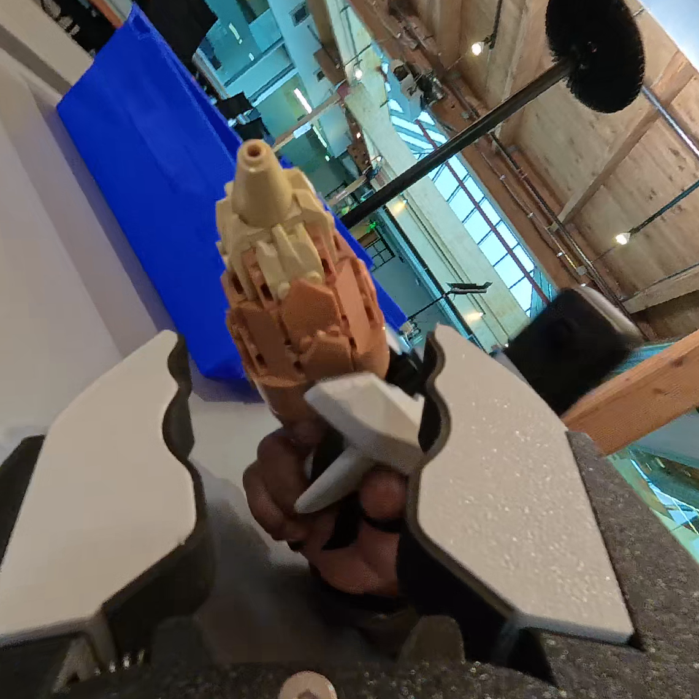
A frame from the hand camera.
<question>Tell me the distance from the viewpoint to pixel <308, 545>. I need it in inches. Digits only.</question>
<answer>9.9</answer>
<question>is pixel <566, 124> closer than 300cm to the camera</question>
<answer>no</answer>
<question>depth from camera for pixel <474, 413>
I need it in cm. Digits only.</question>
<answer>9.6</answer>
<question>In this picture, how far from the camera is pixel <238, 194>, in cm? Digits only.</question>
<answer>12.6</answer>
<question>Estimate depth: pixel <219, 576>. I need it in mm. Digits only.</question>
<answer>230</answer>
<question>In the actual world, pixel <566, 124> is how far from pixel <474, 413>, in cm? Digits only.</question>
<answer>556.4</answer>
